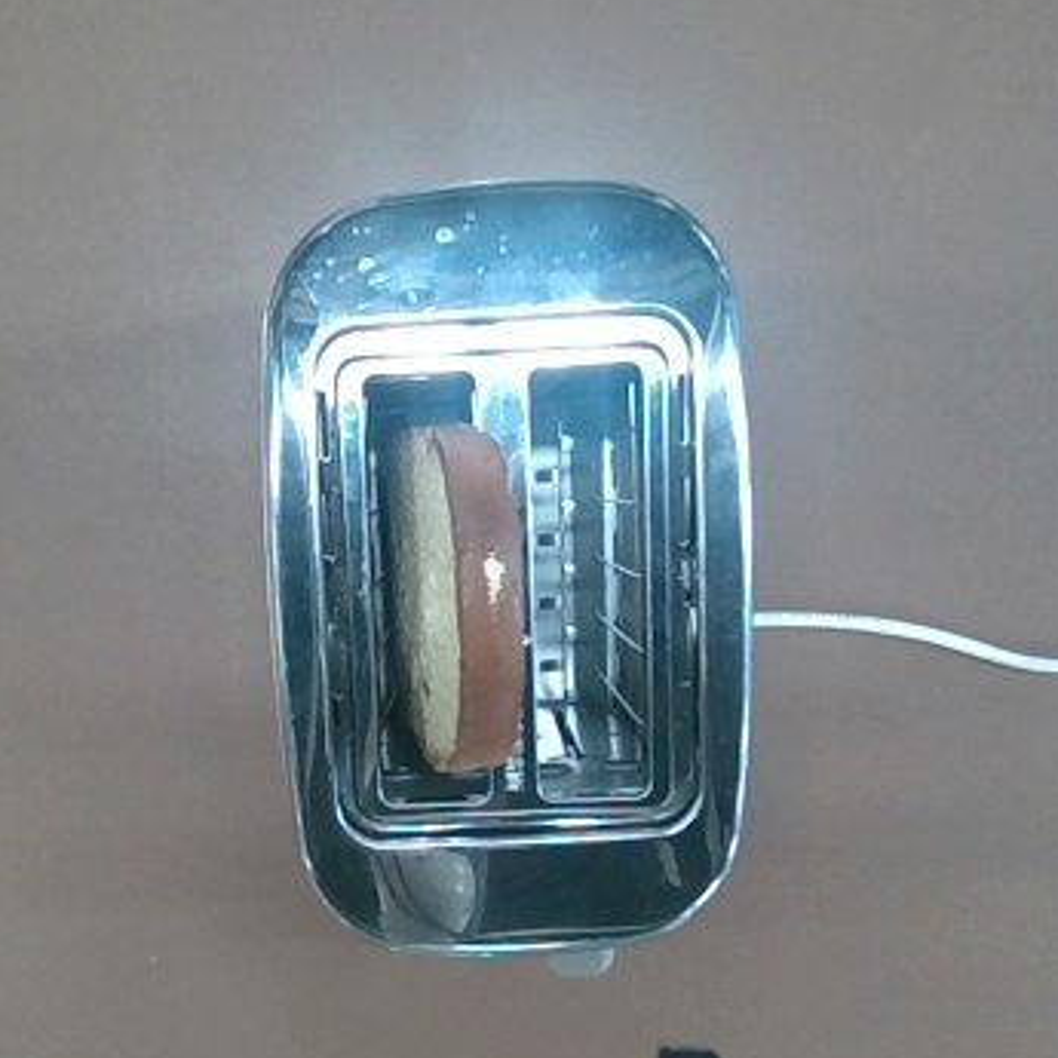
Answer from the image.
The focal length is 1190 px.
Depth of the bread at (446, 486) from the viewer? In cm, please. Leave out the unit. 33.3
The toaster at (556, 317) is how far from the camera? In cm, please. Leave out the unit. 36.8
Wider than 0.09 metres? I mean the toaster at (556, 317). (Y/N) Y
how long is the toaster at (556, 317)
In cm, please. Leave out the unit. 24.6
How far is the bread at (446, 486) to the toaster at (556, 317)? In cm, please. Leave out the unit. 7.6
